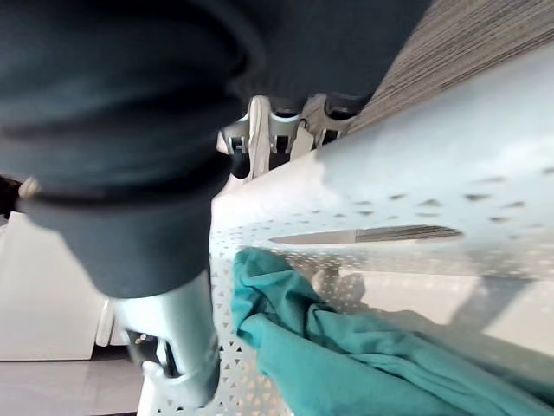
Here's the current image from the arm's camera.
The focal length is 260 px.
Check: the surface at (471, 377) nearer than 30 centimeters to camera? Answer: yep
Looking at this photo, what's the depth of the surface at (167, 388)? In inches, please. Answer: The camera is 2.6 inches from the surface at (167, 388).
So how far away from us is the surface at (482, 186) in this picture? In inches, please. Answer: Maybe 2.5 inches.
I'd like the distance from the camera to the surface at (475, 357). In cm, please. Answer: I'd estimate 15.3 centimeters.
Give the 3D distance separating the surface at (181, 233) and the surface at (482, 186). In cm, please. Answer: Looks like 7.3 centimeters.
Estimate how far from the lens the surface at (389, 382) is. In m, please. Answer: 0.158 meters.
